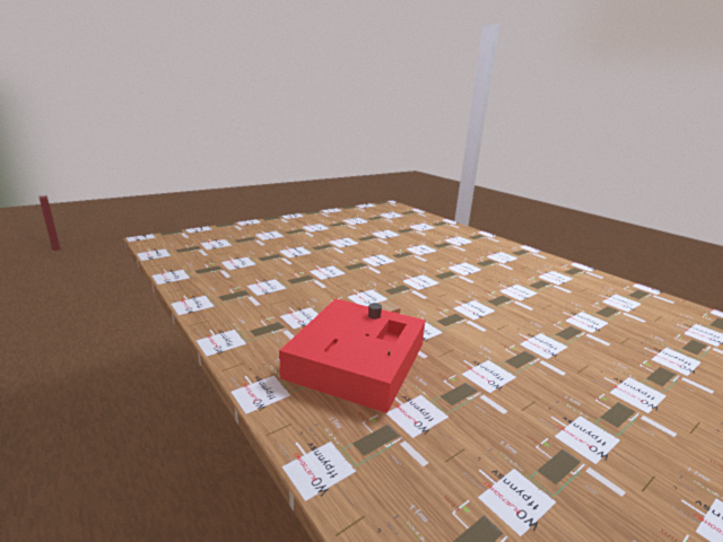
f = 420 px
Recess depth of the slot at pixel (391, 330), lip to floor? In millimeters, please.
26
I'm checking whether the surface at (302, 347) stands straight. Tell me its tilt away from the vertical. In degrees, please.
90
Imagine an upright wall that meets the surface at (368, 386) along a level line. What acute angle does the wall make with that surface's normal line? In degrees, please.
90
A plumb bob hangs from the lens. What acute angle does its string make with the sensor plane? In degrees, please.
23
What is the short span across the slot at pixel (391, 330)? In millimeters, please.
35
